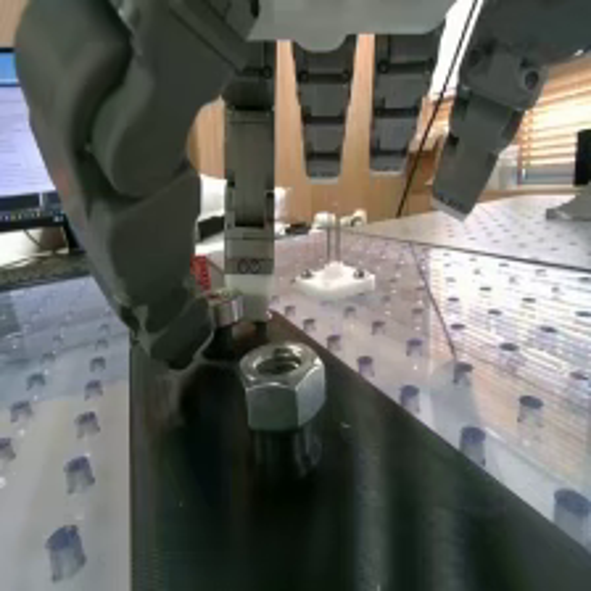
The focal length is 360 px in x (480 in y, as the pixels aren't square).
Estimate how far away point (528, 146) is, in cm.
257.7
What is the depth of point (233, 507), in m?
0.073
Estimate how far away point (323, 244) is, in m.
0.393
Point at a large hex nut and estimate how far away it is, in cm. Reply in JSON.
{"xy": [283, 383], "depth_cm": 7.6}
